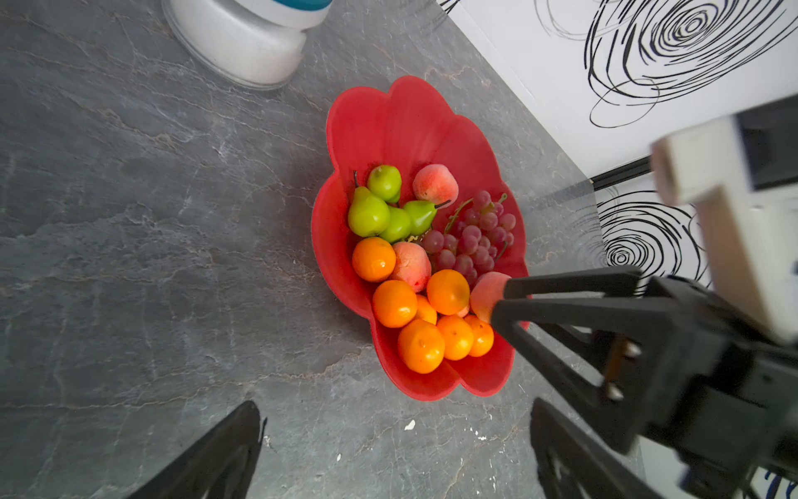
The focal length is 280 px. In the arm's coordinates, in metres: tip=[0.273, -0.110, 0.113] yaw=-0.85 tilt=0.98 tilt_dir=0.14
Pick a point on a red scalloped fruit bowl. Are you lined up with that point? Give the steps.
Red scalloped fruit bowl: pixel (401, 125)
Spot straight below the gripper: (283, 384)
Gap right in the picture ~ 0.073 m
Gap up in the picture ~ 0.200 m
Picture right, in the arm's axes = (cos(yaw), sin(yaw)) = (cos(-0.85), sin(-0.85)) = (0.660, -0.751)
Picture up, in the arm's axes = (-sin(yaw), cos(yaw)) = (0.751, 0.660)
Move = gap right * picture right + gap up * picture up = 0.073 * (0.660, -0.751) + 0.200 * (0.751, 0.660) = (0.198, 0.077) m
Target = tip + move = (0.273, -0.110) + (0.198, 0.077) = (0.471, -0.033) m
Distance to move = sqrt(0.198**2 + 0.077**2) = 0.212 m
Lined up (within 0.02 m)? 0.212 >= 0.02, so no
